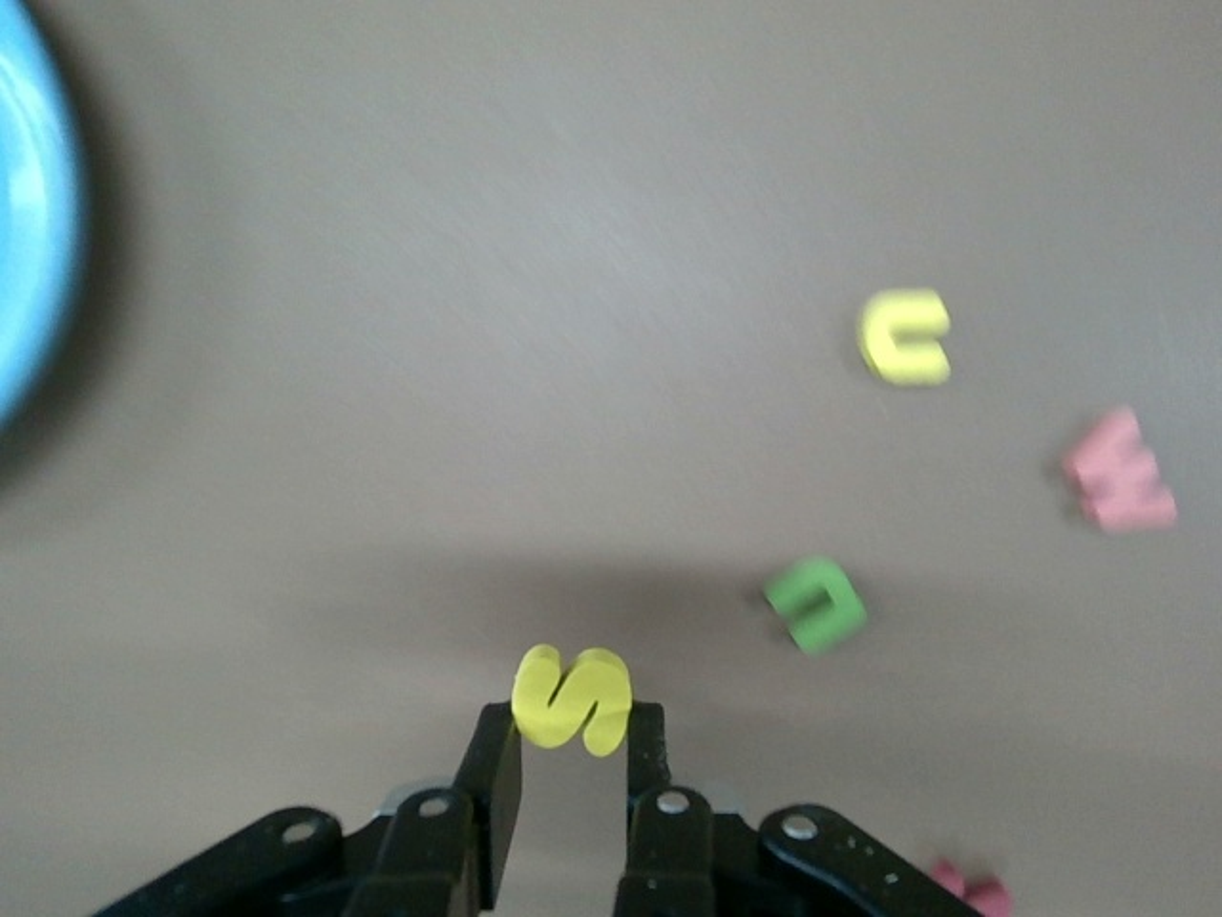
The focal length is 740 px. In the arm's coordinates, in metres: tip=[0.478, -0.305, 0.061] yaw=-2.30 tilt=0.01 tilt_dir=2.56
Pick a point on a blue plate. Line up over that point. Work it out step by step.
Blue plate: pixel (41, 157)
Spot straight below the gripper: (584, 640)
Error right in the image ≈ -0.143 m
Error up in the image ≈ 0.145 m
Image right, in the arm's axes = (cos(yaw), sin(yaw)) = (cos(-2.30), sin(-2.30)) = (-0.666, -0.746)
Image up, in the arm's axes = (-sin(yaw), cos(yaw)) = (0.746, -0.666)
Move = error right × image right + error up × image up = -0.143 × (-0.666, -0.746) + 0.145 × (0.746, -0.666) = (0.203, 0.010) m
New position = tip + move = (0.478, -0.305) + (0.203, 0.010) = (0.681, -0.295) m
Length of the move = √(0.203² + 0.010²) = 0.203 m
Already lined up (within 0.02 m)? 0.203 ≥ 0.02, so no
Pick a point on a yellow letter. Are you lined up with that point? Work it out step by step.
Yellow letter: pixel (554, 702)
Spot straight below the gripper: (584, 640)
Error right in the image ≈ -0.002 m
Error up in the image ≈ 0.016 m, ignoring height (the point only appears below the landing spot because of the viewpoint)
Image right, in the arm's axes = (cos(yaw), sin(yaw)) = (cos(-2.30), sin(-2.30)) = (-0.666, -0.746)
Image up, in the arm's axes = (-sin(yaw), cos(yaw)) = (0.746, -0.666)
Move = error right × image right + error up × image up = -0.002 × (-0.666, -0.746) + 0.016 × (0.746, -0.666) = (0.013, -0.009) m
New position = tip + move = (0.478, -0.305) + (0.013, -0.009) = (0.491, -0.314) m
Length of the move = √(0.013² + (-0.009)²) = 0.016 m
Lined up (within 0.02 m)? 0.016 < 0.02, so yes
